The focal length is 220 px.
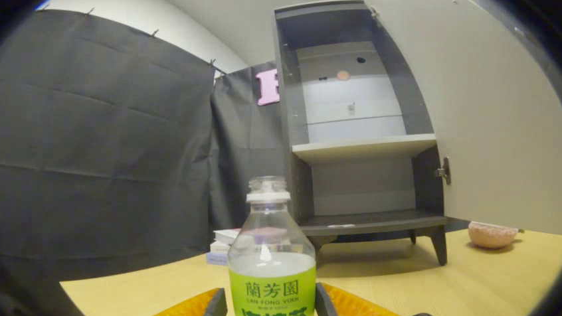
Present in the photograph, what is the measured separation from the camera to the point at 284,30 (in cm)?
78.4

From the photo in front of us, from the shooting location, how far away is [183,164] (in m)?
1.106

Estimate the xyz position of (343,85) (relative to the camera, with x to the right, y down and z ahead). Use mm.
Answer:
(264, -344, 816)

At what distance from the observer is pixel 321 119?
2.671 feet

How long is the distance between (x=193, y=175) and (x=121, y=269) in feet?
2.364

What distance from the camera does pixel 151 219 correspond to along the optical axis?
2.696ft

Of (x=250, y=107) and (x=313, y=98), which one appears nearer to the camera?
(x=313, y=98)

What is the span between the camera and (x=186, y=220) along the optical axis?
1.000 metres

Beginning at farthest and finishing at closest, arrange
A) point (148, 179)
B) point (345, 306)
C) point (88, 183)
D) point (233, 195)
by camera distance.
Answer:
point (233, 195), point (148, 179), point (88, 183), point (345, 306)

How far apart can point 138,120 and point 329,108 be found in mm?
928

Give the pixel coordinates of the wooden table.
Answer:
[438,295]

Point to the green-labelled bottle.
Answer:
(272, 295)

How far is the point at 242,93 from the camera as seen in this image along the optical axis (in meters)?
1.485

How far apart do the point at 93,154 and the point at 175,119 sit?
1.880ft

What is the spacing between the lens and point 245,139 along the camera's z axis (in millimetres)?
1336

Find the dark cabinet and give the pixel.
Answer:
(359, 135)

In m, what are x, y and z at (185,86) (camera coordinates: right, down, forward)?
(-0.650, -0.582, 1.298)

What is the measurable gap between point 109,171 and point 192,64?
3.884 ft

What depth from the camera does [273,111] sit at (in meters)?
1.354

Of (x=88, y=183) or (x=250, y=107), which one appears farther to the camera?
(x=250, y=107)
